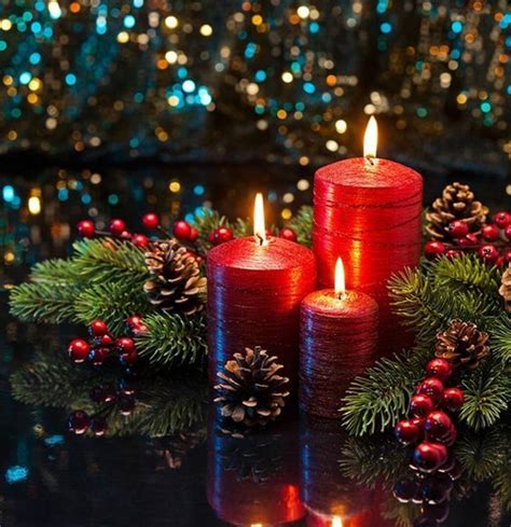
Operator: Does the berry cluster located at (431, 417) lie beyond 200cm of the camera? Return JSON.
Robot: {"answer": false}
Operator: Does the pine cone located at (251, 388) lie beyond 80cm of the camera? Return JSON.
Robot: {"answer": true}
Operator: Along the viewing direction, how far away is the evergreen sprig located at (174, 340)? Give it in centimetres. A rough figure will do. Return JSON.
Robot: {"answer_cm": 121}
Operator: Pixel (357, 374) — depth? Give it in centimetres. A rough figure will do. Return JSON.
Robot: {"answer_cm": 113}
